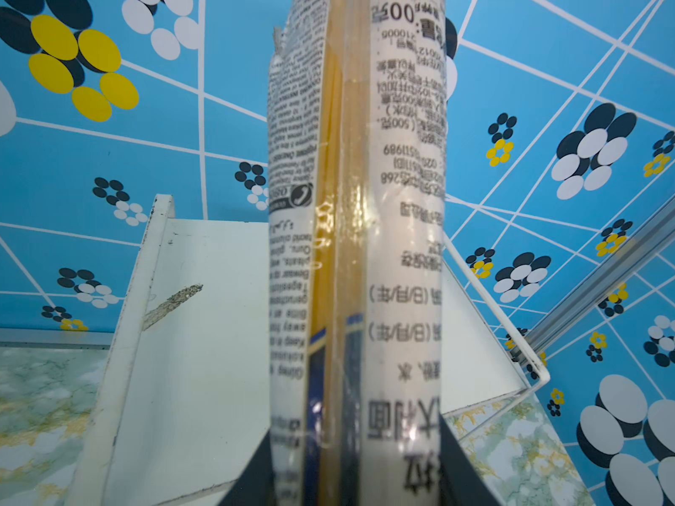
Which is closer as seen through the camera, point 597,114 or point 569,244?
point 597,114

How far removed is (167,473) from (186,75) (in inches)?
12.43

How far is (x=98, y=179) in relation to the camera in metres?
0.361

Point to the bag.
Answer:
(356, 219)

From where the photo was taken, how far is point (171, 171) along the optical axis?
14.17 inches

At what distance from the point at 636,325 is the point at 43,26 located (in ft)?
3.055

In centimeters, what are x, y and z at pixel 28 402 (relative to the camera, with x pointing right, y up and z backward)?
(-42.1, -18.9, -43.6)

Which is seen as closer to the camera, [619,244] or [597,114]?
[597,114]

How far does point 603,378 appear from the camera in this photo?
22.08 inches

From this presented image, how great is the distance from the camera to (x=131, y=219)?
0.402 metres

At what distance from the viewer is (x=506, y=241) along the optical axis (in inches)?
19.13

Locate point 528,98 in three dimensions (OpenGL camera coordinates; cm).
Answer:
(24.1, 18.2, -32.9)

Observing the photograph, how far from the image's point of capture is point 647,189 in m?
0.431

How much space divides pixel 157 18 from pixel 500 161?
0.425 metres

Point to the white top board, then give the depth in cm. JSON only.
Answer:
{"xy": [205, 307], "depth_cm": 20.6}

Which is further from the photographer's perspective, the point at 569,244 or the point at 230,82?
the point at 569,244

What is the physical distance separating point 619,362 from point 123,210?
88.9cm

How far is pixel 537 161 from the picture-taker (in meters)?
0.387

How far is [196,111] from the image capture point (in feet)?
1.037
